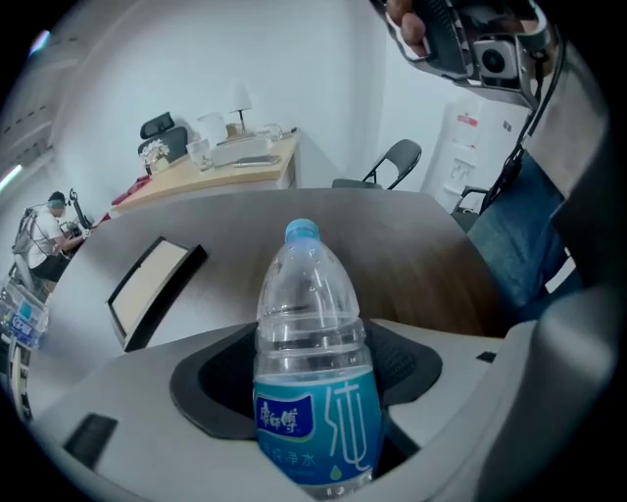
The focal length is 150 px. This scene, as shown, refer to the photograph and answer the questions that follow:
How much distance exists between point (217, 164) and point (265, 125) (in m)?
0.949

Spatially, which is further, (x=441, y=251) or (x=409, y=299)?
(x=441, y=251)

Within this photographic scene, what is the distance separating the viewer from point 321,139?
3.669ft

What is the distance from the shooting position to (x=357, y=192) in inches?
10.22

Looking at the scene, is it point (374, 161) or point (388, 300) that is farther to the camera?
point (374, 161)

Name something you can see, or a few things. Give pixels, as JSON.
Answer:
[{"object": "bottle", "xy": [315, 431]}]

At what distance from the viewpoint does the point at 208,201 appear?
0.259m

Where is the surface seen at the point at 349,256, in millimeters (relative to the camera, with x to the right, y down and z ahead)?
(43, 7, 165)

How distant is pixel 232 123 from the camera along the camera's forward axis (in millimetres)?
933

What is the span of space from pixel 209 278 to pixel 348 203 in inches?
8.93

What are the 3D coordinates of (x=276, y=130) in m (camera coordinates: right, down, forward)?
(-0.187, -0.637, 0.653)

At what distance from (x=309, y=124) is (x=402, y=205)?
49.91 inches

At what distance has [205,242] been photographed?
0.601ft

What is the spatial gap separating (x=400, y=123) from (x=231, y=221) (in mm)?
1470

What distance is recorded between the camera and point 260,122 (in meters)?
0.979

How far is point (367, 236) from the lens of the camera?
0.185 meters

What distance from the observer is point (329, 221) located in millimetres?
206

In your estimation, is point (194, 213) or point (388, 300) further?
point (194, 213)
